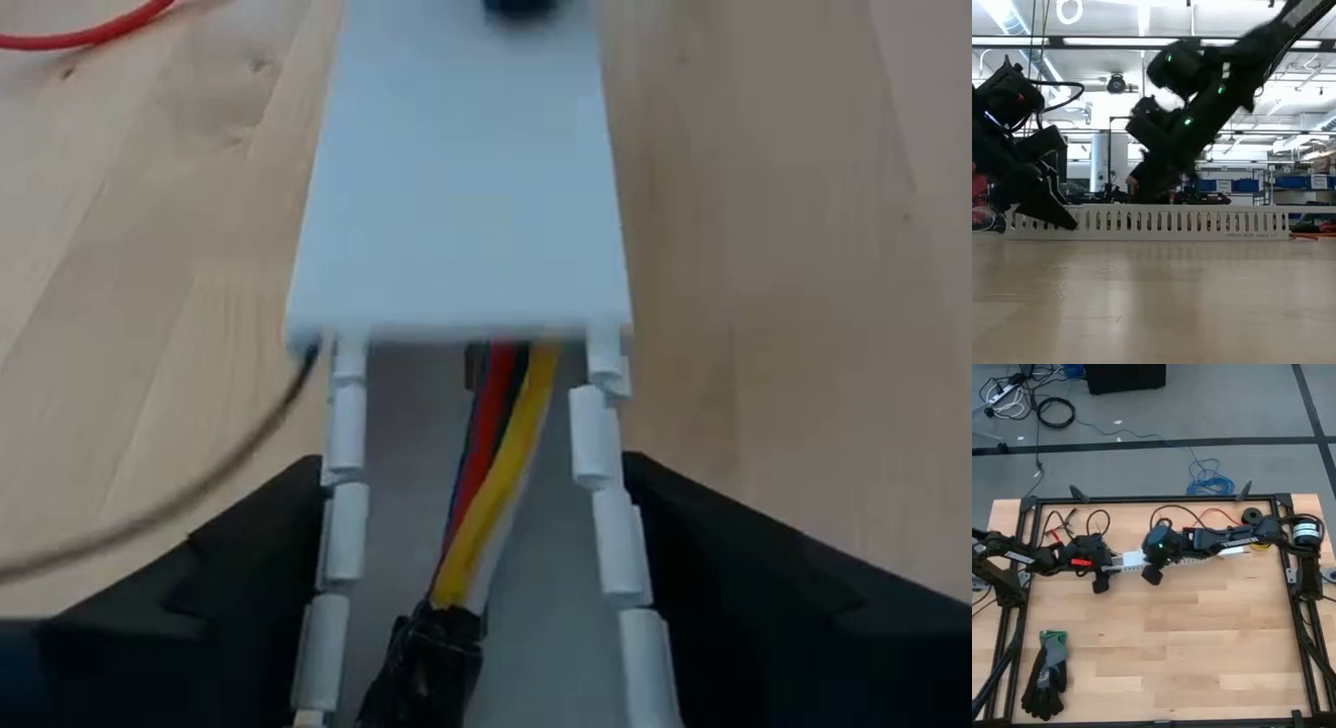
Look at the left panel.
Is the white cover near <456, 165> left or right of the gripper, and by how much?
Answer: 4 mm left
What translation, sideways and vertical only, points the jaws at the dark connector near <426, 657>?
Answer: 9 mm left; 13 mm down
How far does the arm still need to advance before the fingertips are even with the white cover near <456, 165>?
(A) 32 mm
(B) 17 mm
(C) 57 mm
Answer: (B) 17 mm
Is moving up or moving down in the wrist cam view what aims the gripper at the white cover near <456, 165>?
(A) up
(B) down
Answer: (A) up
